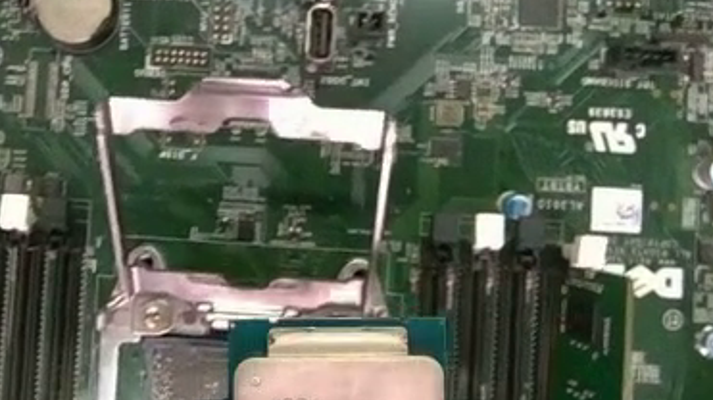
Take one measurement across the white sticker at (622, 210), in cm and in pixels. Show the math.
Physical size ≈ 1.4 cm
Edges: (590, 210), (642, 210)
Size in the image = 642 - 590 = 52 px
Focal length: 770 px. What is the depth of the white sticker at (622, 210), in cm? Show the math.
Distance = focal length · physical size / size in the image = 770 · 1.4 / 52 = 20.7 cm
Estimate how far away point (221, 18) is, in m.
0.204
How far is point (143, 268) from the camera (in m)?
0.199
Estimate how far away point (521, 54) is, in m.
0.202
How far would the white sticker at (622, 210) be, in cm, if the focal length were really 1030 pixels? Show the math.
Distance = focal length · physical size / size in the image = 1030 · 1.4 / 52 = 27.7 cm
